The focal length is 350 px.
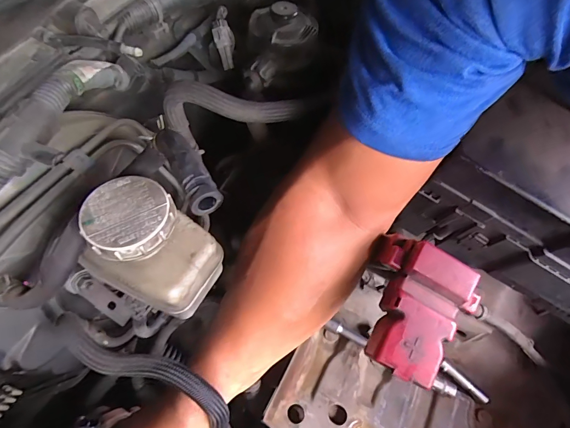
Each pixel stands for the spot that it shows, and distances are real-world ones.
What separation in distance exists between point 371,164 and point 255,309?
149 mm

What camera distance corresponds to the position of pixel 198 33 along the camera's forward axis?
403 millimetres

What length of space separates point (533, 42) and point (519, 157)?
5.68 inches

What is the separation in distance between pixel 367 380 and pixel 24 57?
466mm

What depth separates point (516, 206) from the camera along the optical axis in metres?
0.281

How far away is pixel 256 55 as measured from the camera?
1.123 ft

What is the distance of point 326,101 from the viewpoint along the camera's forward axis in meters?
0.320

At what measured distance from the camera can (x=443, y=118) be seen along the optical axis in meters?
0.209

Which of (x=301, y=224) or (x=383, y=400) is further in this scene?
(x=383, y=400)

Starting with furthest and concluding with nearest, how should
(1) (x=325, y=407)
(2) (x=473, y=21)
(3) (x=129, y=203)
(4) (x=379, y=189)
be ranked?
(1) (x=325, y=407)
(4) (x=379, y=189)
(3) (x=129, y=203)
(2) (x=473, y=21)

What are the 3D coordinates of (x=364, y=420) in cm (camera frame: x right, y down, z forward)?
(9.1, 23.6, 40.3)

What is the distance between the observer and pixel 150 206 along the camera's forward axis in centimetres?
22.2

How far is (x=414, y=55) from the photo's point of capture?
0.646 feet

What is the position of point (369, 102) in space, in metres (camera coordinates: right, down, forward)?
(0.053, -0.069, 0.220)

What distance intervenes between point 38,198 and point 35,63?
0.101 meters

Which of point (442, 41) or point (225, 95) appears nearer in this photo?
point (442, 41)

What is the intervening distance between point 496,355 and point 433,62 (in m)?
0.393

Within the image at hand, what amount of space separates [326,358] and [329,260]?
20.7 centimetres

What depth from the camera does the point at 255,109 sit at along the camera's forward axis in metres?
0.292

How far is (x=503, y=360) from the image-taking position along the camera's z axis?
43.0cm

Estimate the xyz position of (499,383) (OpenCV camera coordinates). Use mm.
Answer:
(259, 205, 427)

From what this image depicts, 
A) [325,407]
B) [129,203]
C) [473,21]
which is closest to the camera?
[473,21]

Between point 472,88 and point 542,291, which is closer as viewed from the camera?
point 472,88
